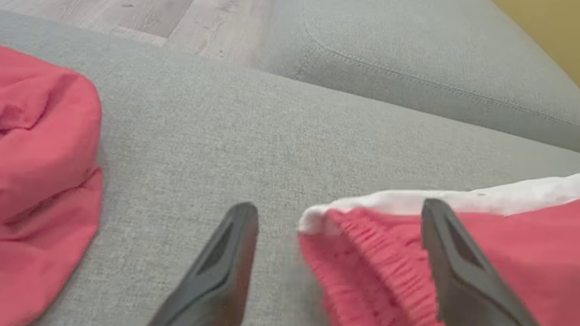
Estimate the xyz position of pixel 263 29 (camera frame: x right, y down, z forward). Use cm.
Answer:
(-8.3, -43.8, 142.7)

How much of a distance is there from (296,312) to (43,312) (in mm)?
99

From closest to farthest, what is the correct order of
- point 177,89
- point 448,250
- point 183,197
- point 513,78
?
point 448,250, point 183,197, point 177,89, point 513,78

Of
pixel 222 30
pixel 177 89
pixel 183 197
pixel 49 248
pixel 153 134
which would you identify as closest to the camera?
pixel 49 248

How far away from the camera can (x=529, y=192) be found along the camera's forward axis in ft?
0.843

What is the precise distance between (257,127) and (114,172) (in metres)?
0.101

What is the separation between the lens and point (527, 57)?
0.718 metres

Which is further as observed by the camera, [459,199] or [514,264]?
[459,199]

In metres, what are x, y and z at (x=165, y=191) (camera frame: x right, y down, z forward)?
(-0.064, 0.015, 0.229)

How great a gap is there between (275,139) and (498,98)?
1.481ft

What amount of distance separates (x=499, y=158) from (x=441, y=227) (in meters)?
0.305

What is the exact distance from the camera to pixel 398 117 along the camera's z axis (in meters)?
0.380

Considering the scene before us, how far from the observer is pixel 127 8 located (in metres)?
1.286

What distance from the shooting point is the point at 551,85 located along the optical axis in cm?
66.4

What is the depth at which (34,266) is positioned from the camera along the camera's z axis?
0.172m

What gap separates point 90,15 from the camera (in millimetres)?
1186

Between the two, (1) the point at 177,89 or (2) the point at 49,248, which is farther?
(1) the point at 177,89

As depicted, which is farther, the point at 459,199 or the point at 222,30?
the point at 222,30

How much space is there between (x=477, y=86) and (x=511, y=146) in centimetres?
24.8

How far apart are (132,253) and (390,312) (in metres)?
0.116

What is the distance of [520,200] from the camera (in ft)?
0.820

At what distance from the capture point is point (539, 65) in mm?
712

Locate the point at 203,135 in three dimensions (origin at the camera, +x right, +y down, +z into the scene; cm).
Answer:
(-5.4, -1.7, 27.5)
